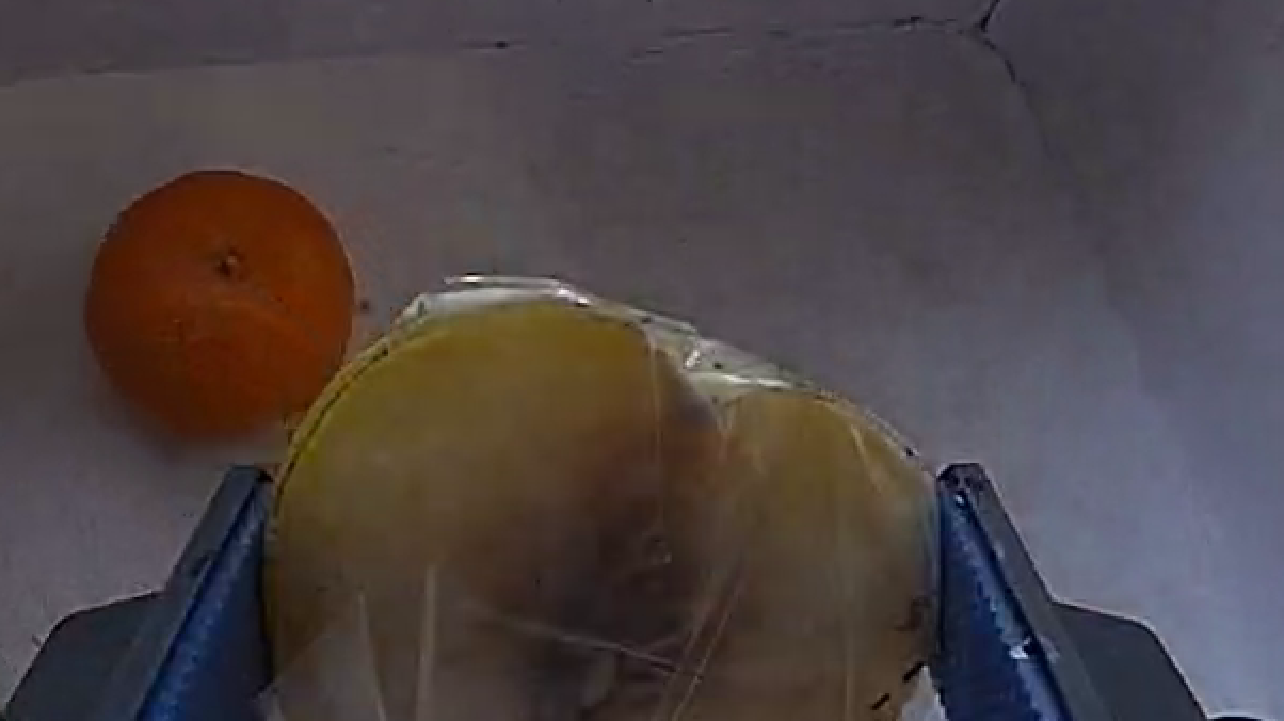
<question>Given a maximum jaw aperture of 10 centimeters, is the large orange @ (222, 291) too wide to be grasped between the jaws? Return a boolean.</question>
<answer>false</answer>
<question>Would the large orange @ (222, 291) have to shift to the right or to the left to be centred horizontally in the shot?</question>
<answer>right</answer>
